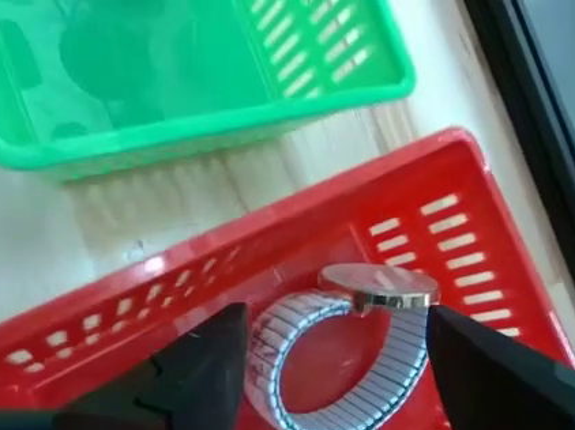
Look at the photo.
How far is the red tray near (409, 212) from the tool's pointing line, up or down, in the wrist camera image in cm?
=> 1.2 cm up.
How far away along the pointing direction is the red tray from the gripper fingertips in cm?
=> About 5.6 cm.
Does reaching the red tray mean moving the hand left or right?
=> Right.
